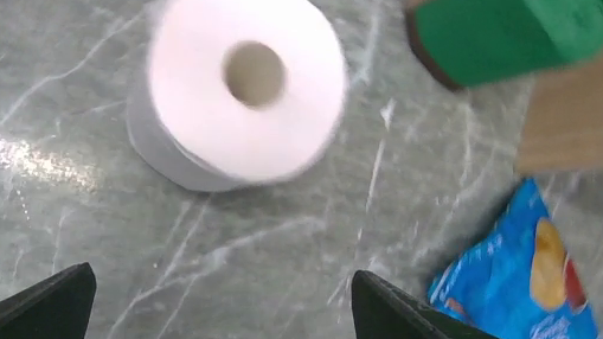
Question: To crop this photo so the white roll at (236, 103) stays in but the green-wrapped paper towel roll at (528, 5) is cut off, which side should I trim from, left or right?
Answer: right

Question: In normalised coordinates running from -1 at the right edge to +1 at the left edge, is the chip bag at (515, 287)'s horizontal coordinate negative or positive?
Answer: negative

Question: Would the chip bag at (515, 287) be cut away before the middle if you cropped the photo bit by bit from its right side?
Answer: yes

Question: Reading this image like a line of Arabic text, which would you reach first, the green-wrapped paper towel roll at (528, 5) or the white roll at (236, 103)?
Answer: the green-wrapped paper towel roll

